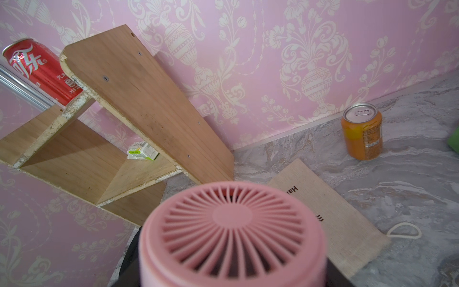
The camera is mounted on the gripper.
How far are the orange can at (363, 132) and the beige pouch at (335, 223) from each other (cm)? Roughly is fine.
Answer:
18 centimeters
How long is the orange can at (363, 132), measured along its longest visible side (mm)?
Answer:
119 millimeters
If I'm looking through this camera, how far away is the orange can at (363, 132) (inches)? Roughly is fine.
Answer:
12 inches
